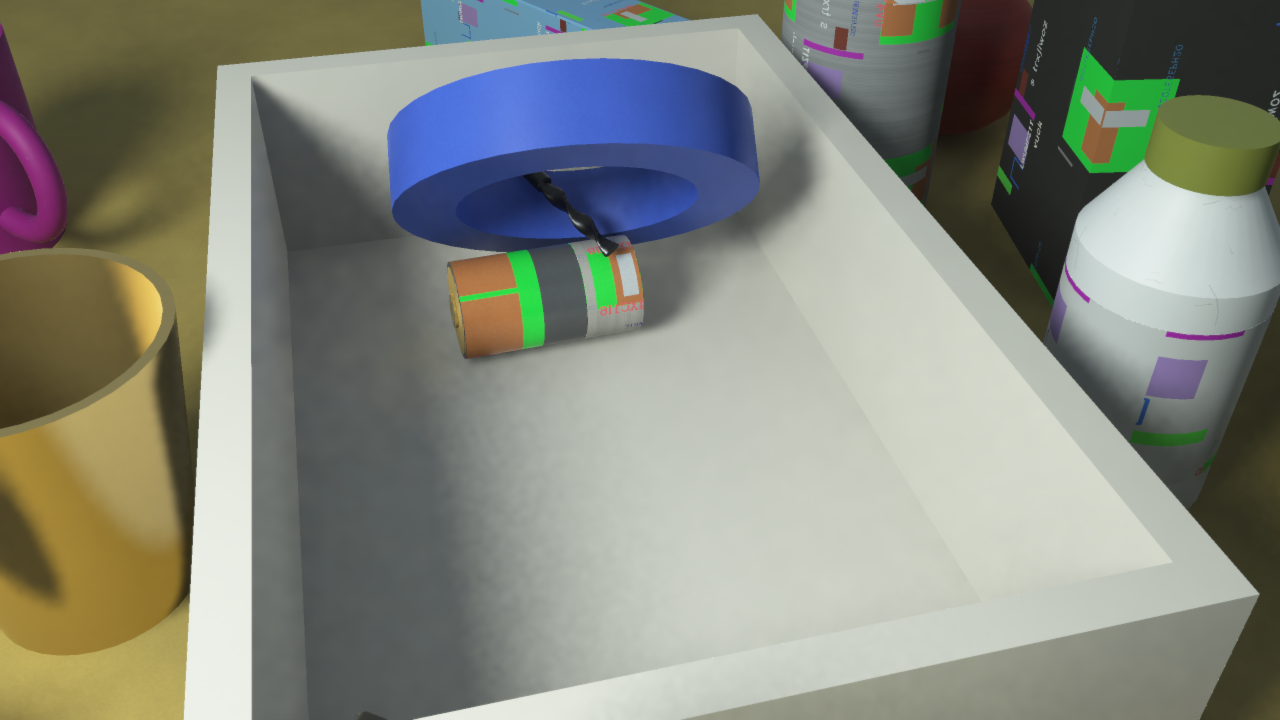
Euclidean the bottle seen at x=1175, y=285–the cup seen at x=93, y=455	26.4 cm
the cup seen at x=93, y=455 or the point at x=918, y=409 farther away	the point at x=918, y=409
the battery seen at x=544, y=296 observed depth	39.1 cm
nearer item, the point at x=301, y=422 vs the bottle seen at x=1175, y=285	the bottle seen at x=1175, y=285
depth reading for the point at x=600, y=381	39.7 cm
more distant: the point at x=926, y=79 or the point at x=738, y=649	the point at x=926, y=79
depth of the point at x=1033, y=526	29.0 cm
